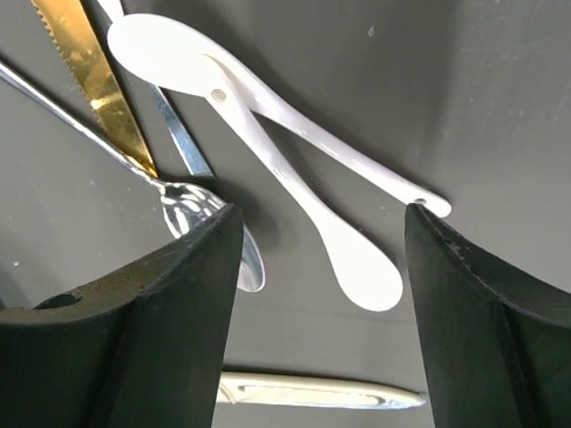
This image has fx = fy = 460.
> With 3 centimeters more along my pointing direction, would I still be short of the gold knife seen at (66, 19)? Return a boolean.
True
> Is the metal spoon seen at (183, 205) left or right of the gripper, and by how much? Round it.
5 centimeters to the left.
> do i go right to grab the gold knife seen at (66, 19)? Return a boolean.
False
